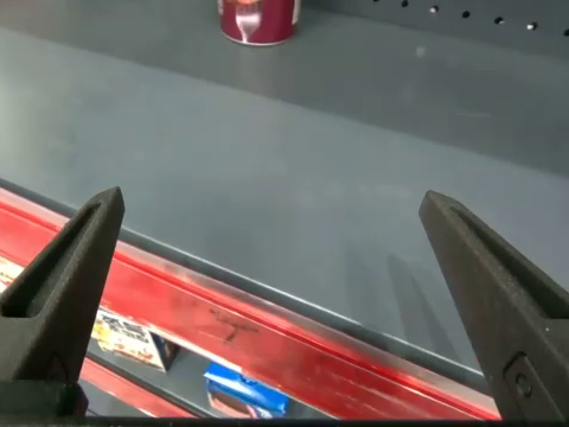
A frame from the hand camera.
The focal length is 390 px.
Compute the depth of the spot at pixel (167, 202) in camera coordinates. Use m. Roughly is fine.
0.23 m
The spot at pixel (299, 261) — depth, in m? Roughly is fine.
0.21 m
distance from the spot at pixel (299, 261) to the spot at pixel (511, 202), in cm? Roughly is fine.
14 cm
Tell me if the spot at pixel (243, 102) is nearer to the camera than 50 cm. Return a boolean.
True
